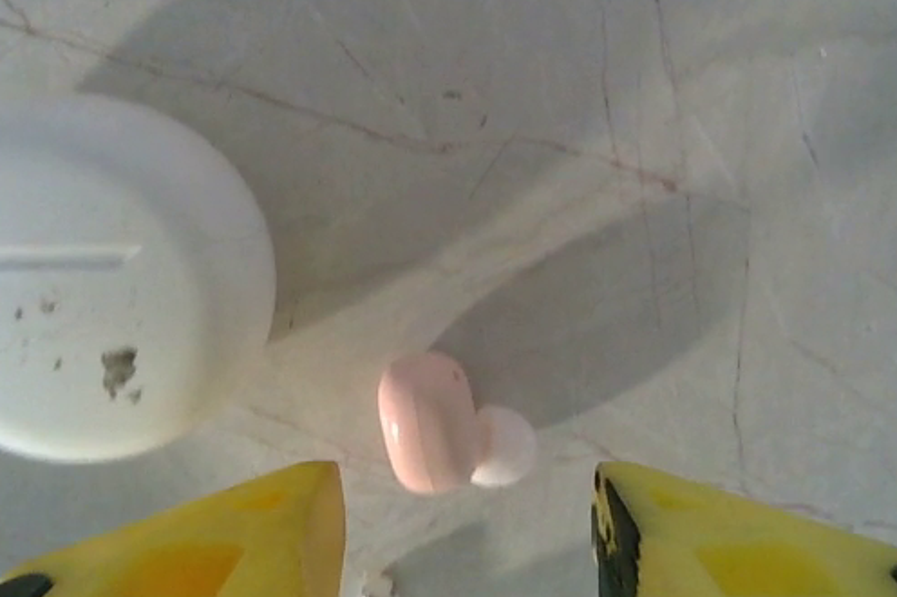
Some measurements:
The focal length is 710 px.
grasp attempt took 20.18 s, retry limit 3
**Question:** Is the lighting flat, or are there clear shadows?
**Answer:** There are clear shadows, stretching up and to the right of the objects.

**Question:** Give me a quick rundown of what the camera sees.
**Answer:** A pink earbud with a pale tip lies on a grey, veined stone-like surface, with a rounded white object with dark marks at the left edge. Yellow gripper fingers come in from the bottom, and a small pale bit of something shows at the bottom edge.

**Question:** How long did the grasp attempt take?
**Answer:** 20.18 s

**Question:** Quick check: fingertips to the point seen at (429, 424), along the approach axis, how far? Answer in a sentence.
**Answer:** I'd say 0.02 meters.

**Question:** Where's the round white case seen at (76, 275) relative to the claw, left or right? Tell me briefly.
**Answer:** Should be left.

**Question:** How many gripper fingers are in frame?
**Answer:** Two gripper fingers are visible.

